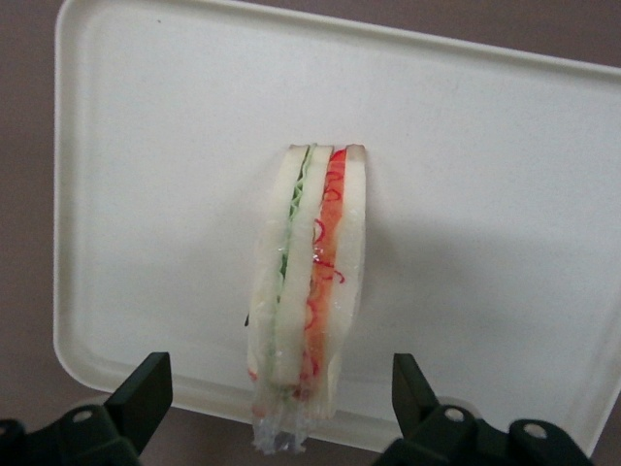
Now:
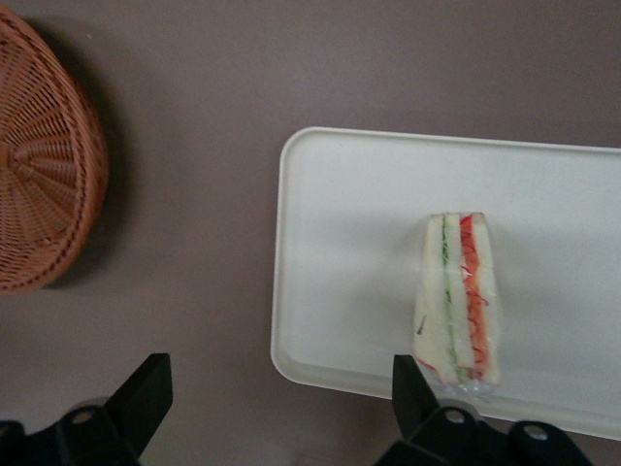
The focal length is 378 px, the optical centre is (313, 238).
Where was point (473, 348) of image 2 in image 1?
[304, 352]
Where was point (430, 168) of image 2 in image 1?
[292, 71]
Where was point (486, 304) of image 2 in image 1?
[341, 280]
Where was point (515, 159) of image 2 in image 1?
[417, 68]
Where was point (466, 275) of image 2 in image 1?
[319, 233]
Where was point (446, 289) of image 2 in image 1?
[284, 253]
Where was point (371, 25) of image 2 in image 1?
out of view
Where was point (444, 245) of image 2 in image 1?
[298, 188]
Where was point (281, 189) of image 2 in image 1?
[63, 86]
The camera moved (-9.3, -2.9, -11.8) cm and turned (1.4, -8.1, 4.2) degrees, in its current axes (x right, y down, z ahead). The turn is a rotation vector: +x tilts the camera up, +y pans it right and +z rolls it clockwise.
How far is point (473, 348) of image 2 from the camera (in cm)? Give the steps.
Match in image 1: (304, 352)
Lens distortion: small
Corrected for the turn = (304, 352) rotated by (-1.4, 8.1, -4.2) degrees = (367, 362)
Shift in x = 367 - 473 = -106 px
Pixels from centre = 367 - 313 = 54 px
Depth = (focal length × move right - pixels from centre × move ahead) / shift = (378 × (-9.3) - 54 × (-11.8)) / (-106) = (-3515.4 - (-637.2)) / (-106) = -2878.2 / (-106) = 27.2 cm
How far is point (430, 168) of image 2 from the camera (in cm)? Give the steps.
Match in image 1: (292, 71)
Lens distortion: small
Corrected for the turn = (292, 71) rotated by (-1.4, 8.1, -4.2) degrees = (334, 82)
Shift in x = 334 - 430 = -96 px
Pixels from centre = 334 - 313 = 21 px
Depth = (focal length × move right - pixels from centre × move ahead) / shift = (378 × (-9.3) - 21 × (-11.8)) / (-96) = (-3515.4 - (-247.8)) / (-96) = -3267.6 / (-96) = 34.0 cm
